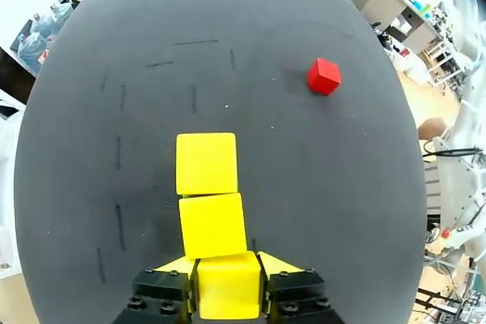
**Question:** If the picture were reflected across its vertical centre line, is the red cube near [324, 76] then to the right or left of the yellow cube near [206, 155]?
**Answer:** left

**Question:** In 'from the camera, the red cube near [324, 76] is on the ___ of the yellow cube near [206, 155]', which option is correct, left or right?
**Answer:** right

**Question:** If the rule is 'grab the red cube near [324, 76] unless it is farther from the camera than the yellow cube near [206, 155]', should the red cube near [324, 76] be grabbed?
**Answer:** no

